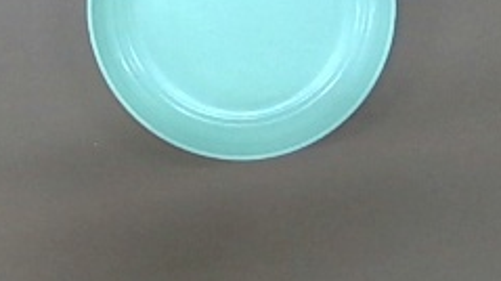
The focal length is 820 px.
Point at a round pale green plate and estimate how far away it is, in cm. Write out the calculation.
Position in the image: (242, 7)
Endpoints: (89, 6), (395, 6)
Span in the image = 395 - 89 = 306 px
True span: about 19.6 cm
Distance from the camera = focal length * true span / span in the image = 820 * 19.6 / 306 = 52.5 cm
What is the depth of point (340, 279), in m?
0.568
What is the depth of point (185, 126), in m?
0.542
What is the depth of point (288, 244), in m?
0.566
